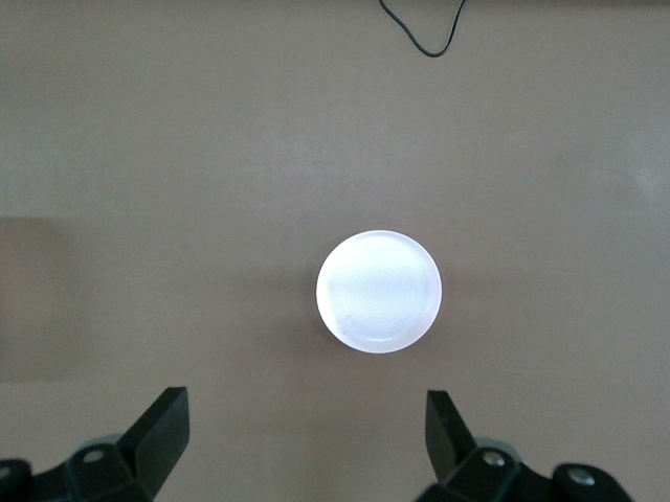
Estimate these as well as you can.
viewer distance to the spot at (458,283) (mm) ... 617
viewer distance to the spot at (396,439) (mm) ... 643
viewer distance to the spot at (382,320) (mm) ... 619
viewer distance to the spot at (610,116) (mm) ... 591
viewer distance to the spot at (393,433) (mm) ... 642
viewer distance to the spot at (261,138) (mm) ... 597
